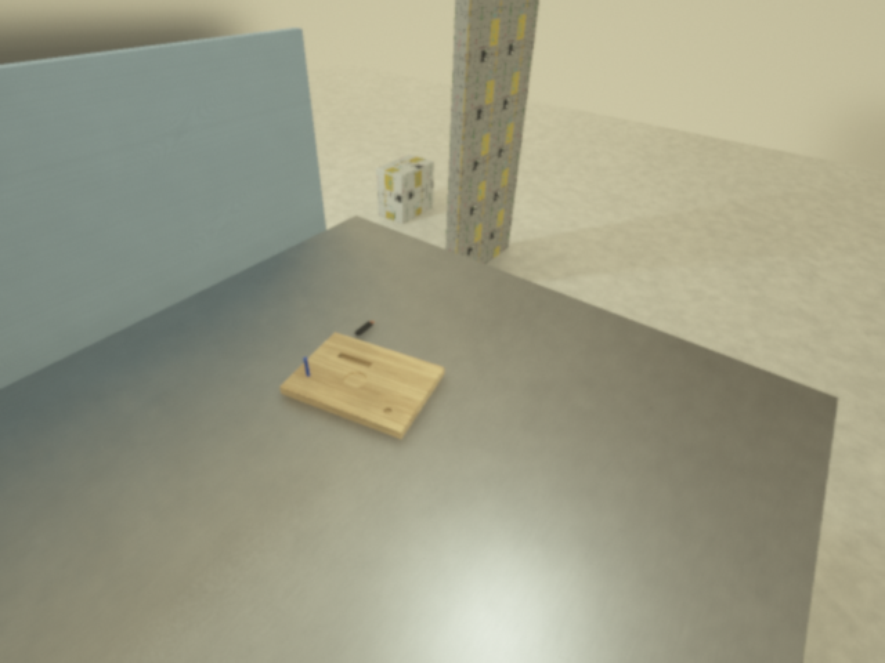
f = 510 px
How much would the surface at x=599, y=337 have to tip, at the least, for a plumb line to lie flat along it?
roughly 90 deg

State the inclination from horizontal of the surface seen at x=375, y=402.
roughly 0 deg

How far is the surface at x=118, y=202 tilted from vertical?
roughly 0 deg

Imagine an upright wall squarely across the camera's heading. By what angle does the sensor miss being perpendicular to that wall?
roughly 52 deg

